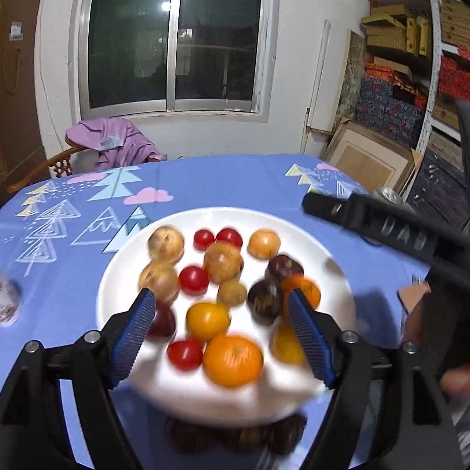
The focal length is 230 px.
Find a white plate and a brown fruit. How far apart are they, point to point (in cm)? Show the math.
White plate: at (188, 396), depth ~ 13.9 cm
Brown fruit: at (223, 260), depth ~ 22.6 cm
Difference in the image plane ~ 10.2 cm
Depth difference = 22.6 - 13.9 = 8.7 cm
Straight-line distance = sqrt(difference in the image plane**2 + depth difference**2) = sqrt(10.2**2 + 8.7**2) = 13.4 cm
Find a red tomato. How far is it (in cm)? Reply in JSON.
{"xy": [184, 353], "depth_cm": 15.5}
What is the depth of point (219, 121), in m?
1.21
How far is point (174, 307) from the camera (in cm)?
21.8
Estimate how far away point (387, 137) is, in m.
0.94
